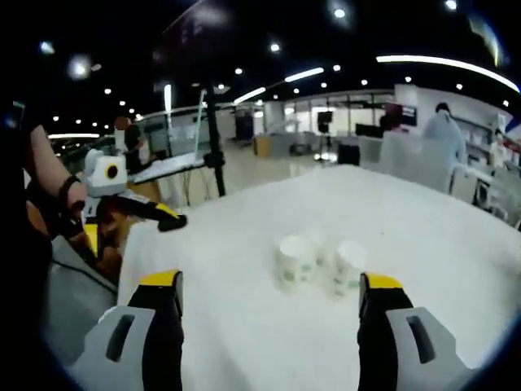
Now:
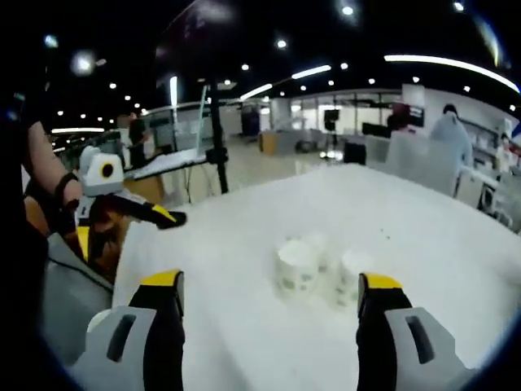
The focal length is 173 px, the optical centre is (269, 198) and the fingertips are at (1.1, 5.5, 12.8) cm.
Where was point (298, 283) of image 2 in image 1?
[298, 274]
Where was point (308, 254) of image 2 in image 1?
[306, 247]
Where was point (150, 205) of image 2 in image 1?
[153, 204]
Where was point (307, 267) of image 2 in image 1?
[306, 260]
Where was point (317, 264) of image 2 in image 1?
[315, 257]
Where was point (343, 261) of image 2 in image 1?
[340, 252]
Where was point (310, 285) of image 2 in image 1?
[309, 276]
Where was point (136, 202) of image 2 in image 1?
[140, 201]
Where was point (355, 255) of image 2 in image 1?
[350, 247]
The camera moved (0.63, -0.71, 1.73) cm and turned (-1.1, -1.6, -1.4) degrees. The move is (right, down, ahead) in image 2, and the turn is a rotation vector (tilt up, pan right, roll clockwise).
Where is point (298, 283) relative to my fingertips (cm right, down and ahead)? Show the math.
Same point in image 1: (298, 274)
Lens distortion: too large to triangulate
Depth by eye ≈ 20.0 cm
Right of the camera ≈ 3.7 cm
Down from the camera ≈ 10.8 cm
From the fingertips = (right, down, depth) − fingertips = (3.7, 10.8, 20.0) − (1.1, 5.5, 12.8) = (2.6, 5.3, 7.2) cm
Between the fingers? no
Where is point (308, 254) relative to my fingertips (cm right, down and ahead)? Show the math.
Same point in image 1: (306, 247)
Lens distortion: small
Without the rotation = (306, 247) rotated by (1.1, 1.6, 1.4) degrees = (310, 245)
Shift in y = 245 − 254 = -9 px, too small to triangulate
Depth by eye ≈ 21.0 cm
Right of the camera ≈ 4.9 cm
Down from the camera ≈ 7.2 cm
From the fingertips = (right, down, depth) − fingertips = (4.9, 7.2, 21.0) − (1.1, 5.5, 12.8) = (3.8, 1.7, 8.2) cm
Between the fingers? no
